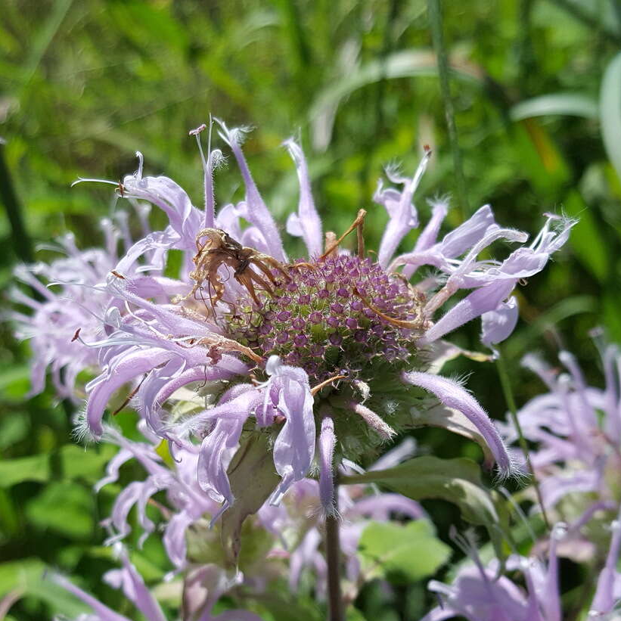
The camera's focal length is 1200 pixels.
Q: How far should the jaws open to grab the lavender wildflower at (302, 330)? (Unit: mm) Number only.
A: 59
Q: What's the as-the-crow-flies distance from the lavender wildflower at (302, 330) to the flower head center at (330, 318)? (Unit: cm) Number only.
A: 0.4
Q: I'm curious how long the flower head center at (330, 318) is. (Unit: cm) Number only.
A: 2.5
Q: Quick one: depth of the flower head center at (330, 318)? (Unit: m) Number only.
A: 0.149
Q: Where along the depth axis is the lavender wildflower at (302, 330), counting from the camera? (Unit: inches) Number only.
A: 5.8
